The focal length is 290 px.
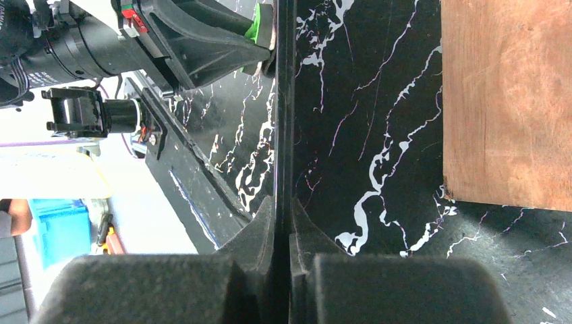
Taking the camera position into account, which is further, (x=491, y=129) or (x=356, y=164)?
(x=356, y=164)

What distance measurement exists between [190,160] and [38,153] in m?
0.670

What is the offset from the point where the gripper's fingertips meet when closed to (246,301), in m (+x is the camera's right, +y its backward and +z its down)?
(0.001, 0.099, 0.006)

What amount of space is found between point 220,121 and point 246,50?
0.130 m

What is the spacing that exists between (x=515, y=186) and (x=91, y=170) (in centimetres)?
98.3

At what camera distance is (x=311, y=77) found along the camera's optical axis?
263mm

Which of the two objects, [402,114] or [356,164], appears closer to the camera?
[402,114]

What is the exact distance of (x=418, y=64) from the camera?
0.197m

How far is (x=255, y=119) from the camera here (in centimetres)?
32.5

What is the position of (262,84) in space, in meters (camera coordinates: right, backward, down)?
(-0.025, -0.310, -0.086)

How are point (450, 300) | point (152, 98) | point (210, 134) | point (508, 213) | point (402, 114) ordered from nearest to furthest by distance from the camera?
1. point (450, 300)
2. point (508, 213)
3. point (402, 114)
4. point (210, 134)
5. point (152, 98)

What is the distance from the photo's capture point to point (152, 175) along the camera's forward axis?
1.839 feet

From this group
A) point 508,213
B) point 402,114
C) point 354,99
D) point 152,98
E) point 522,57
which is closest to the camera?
point 522,57

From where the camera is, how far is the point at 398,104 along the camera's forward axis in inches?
8.26

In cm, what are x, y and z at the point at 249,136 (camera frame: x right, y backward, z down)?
(-4.3, -33.6, -3.3)

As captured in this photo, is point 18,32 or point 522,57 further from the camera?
point 18,32

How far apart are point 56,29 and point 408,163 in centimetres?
26.5

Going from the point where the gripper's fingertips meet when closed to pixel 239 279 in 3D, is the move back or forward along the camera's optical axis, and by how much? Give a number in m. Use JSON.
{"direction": "back", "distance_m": 0.106}

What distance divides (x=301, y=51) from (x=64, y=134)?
418 millimetres

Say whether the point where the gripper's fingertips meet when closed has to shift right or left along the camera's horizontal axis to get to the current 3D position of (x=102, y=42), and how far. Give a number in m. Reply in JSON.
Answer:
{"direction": "left", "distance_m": 0.124}

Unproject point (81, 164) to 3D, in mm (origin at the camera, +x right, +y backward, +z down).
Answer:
(-609, -861, -2)

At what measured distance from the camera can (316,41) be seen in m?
0.254

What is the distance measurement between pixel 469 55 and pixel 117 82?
0.672 meters

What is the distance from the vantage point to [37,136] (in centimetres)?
68.2

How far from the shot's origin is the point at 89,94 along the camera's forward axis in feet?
1.527

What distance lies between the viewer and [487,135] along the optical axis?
0.163 m

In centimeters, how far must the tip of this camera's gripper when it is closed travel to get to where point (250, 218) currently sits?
21.2
